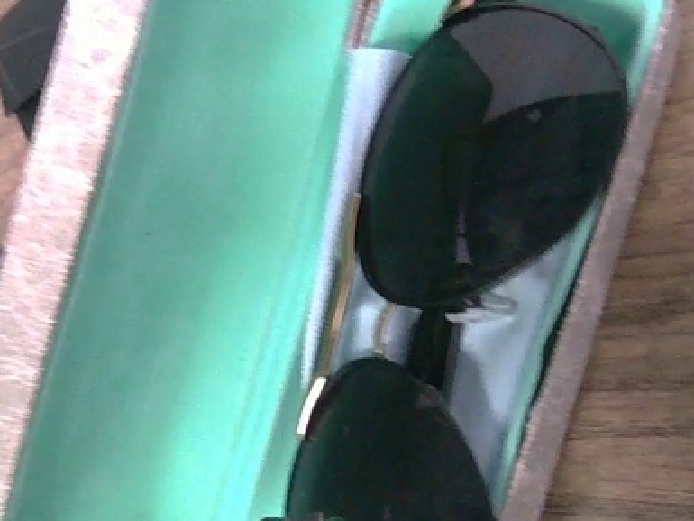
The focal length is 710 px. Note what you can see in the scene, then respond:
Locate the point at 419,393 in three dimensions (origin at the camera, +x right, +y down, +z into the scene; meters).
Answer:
(0.014, 0.026, 0.137)

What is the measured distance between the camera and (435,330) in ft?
0.476

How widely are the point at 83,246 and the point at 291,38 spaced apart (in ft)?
0.245

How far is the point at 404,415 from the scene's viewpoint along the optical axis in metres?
0.136

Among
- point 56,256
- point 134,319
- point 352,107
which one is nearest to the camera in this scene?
point 56,256

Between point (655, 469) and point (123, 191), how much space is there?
0.113 metres

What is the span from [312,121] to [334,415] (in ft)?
0.231

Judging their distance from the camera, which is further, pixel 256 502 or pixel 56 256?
pixel 256 502

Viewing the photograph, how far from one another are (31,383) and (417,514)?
73 mm

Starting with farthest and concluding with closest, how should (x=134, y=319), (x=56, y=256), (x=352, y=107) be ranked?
(x=352, y=107)
(x=134, y=319)
(x=56, y=256)

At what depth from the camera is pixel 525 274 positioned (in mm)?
144

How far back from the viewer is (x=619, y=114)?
0.126 meters

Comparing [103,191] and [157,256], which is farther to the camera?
[157,256]

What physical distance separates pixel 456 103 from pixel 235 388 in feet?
0.264

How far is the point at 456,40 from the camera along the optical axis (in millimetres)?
139

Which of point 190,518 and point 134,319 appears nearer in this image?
point 134,319

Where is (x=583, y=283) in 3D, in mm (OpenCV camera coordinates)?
(46, 5, 141)

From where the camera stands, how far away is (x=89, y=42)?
11.6 centimetres

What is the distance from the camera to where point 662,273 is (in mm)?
143

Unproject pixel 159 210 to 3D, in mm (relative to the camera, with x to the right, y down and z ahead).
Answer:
(-37, -10, 137)

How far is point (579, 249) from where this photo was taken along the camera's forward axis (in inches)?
5.53

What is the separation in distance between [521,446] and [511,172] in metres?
0.053

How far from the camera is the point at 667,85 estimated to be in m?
0.147
